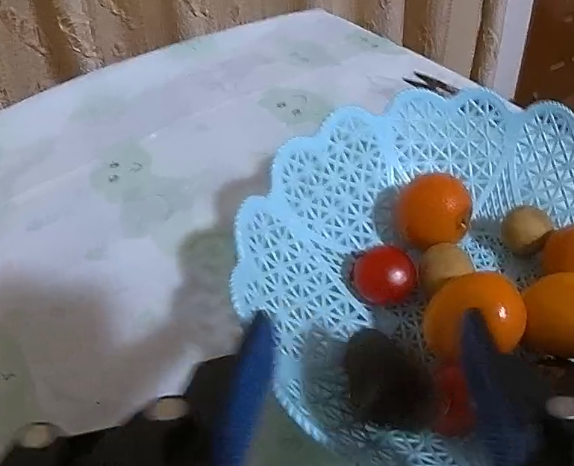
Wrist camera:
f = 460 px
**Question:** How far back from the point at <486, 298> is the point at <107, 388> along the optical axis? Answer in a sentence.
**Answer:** The additional distance from the camera to the point at <107, 388>, beyond the point at <486, 298>, is 34 millimeters.

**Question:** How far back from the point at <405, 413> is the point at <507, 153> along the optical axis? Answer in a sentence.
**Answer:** The additional distance from the camera to the point at <507, 153>, beyond the point at <405, 413>, is 84 millimeters.

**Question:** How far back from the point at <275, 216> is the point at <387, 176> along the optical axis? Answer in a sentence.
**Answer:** The additional distance from the camera to the point at <387, 176>, beyond the point at <275, 216>, is 40 millimeters.

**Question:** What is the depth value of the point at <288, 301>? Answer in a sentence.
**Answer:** The distance between the lens and the point at <288, 301> is 176 millimeters.

